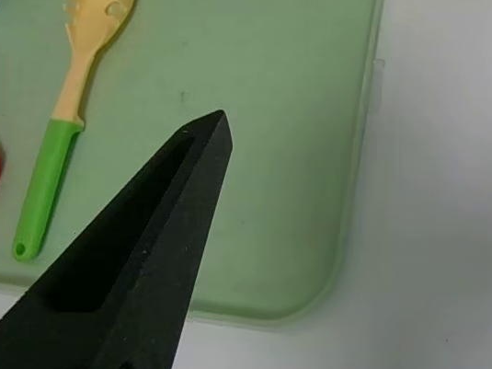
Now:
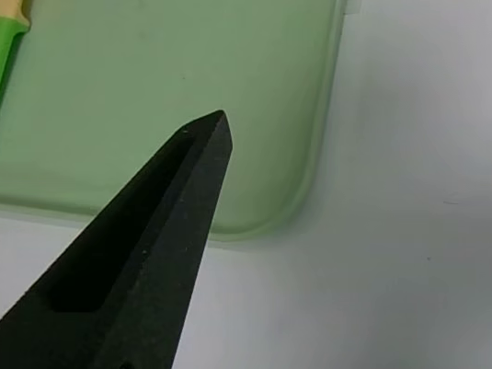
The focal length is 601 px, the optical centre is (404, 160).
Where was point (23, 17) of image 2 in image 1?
[79, 118]
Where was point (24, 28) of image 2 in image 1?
[80, 128]
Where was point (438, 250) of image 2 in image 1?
[458, 328]
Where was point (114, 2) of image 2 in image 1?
[160, 103]
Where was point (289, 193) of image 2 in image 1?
[321, 277]
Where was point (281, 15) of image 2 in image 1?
[310, 112]
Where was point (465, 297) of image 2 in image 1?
out of view
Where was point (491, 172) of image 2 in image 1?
out of view
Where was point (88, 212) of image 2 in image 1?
hidden
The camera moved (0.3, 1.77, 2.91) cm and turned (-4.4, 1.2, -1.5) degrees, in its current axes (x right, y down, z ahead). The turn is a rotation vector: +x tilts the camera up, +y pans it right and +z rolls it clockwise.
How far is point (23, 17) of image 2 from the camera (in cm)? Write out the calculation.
In image 1: (79, 118)
Lens distortion: small
Corrected for the turn = (79, 118) rotated by (4.4, -1.2, 1.5) degrees = (61, 62)
Parallax in y = 62 - 17 = 45 px
Pixels from centre = 62 - 160 = -98 px
Depth = (focal length × move down - pixels from centre × move ahead) / parallax = (601 × 1.77 - (-98) × 2.91) / 45 = (1063.77 - (-285.18)) / 45 = 1348.95 / 45 = 30.0 cm
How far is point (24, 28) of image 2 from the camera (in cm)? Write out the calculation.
In image 1: (80, 128)
Lens distortion: small
Corrected for the turn = (80, 128) rotated by (4.4, -1.2, 1.5) degrees = (63, 72)
Parallax in y = 72 - 28 = 44 px
Pixels from centre = 72 - 160 = -88 px
Depth = (focal length × move down - pixels from centre × move ahead) / parallax = (601 × 1.77 - (-88) × 2.91) / 44 = (1063.77 - (-256.08)) / 44 = 1319.85 / 44 = 30.0 cm
